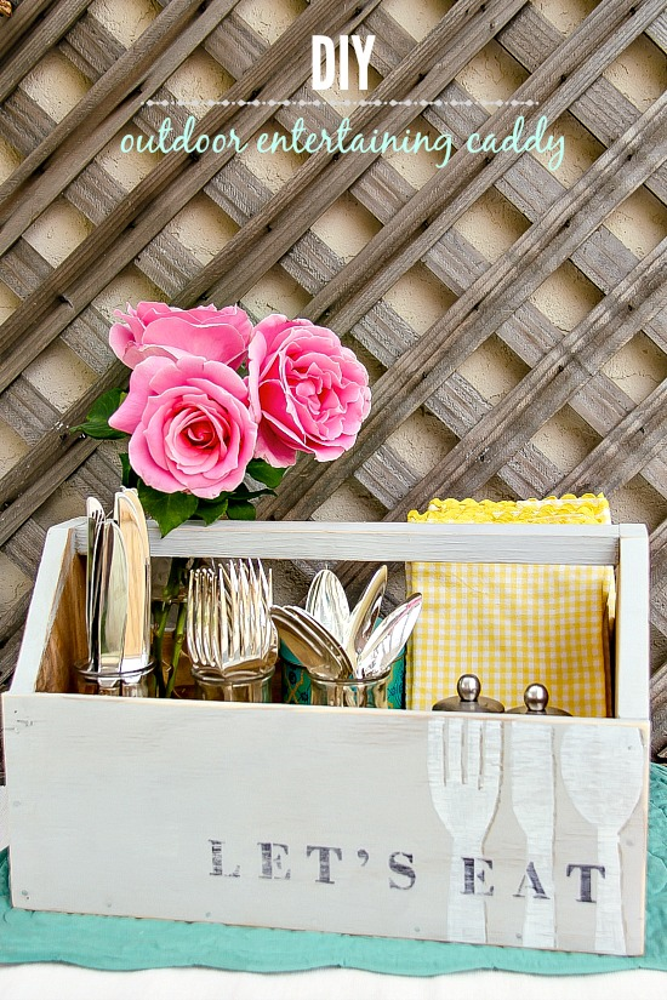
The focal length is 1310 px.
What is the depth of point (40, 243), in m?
1.435
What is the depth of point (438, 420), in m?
1.419
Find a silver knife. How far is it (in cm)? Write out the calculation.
Pixel: (134, 587)
Edges: (126, 492), (136, 676)
Size in the image = sqrt((136 - 126)^2 + (676 - 492)^2) = 184 px
Real size ≈ 15.0 cm
Distance = focal length * real size / size in the image = 1310 * 15.0 / 184 = 106.8 cm
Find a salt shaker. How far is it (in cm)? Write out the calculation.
Pixel: (468, 697)
Edges: (435, 702), (500, 702)
Size in the image = 500 - 435 = 65 px
Real size ≈ 5.1 cm
Distance = focal length * real size / size in the image = 1310 * 5.1 / 65 = 102.8 cm
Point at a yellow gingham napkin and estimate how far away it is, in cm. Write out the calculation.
Pixel: (513, 615)
Edges: (416, 627), (613, 600)
Size in the image = sqrt((613 - 416)^2 + (627 - 600)^2) = 199 px
Real size ≈ 18.3 cm
Distance = focal length * real size / size in the image = 1310 * 18.3 / 199 = 120.5 cm
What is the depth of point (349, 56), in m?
1.373
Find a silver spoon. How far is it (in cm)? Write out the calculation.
Pixel: (365, 615)
Edges: (349, 657), (383, 566)
Size in the image = sqrt((383 - 349)^2 + (657 - 566)^2) = 97 px
Real size ≈ 8.2 cm
Distance = focal length * real size / size in the image = 1310 * 8.2 / 97 = 110.7 cm
